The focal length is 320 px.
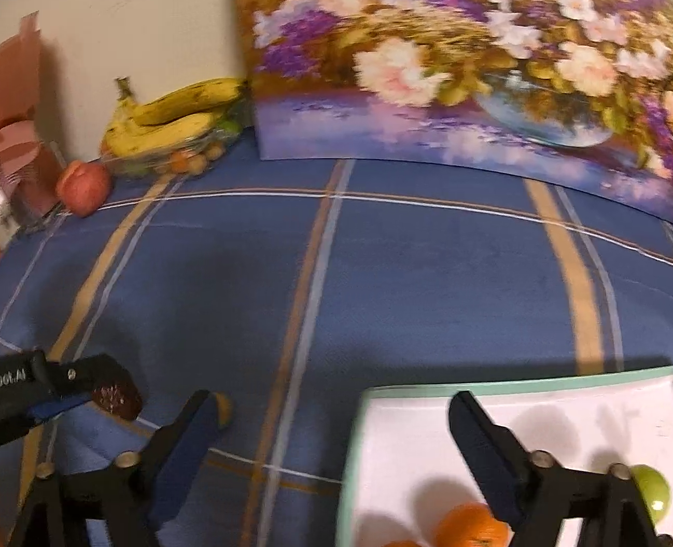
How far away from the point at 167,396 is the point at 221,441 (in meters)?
0.052

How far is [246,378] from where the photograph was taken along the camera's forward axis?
18.6 cm

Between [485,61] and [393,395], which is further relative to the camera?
[485,61]

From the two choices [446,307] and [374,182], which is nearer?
[446,307]

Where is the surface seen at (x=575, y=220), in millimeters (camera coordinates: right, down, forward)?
(235, -59, 246)

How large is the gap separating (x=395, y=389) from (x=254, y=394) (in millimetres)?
88

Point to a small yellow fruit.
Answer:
(225, 409)

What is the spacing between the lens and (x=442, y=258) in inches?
8.95

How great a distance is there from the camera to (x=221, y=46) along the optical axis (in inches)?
12.19

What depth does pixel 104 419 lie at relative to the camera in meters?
0.169

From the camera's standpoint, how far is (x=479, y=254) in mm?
227

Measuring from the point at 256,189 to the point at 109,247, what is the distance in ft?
0.578

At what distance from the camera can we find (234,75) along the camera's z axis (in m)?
0.342

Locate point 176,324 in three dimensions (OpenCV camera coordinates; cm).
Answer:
(-12.0, 3.6, 21.3)

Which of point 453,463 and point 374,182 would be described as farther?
point 374,182

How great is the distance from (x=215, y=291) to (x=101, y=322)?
118mm

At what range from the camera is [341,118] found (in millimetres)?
297

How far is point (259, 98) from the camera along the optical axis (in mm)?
293
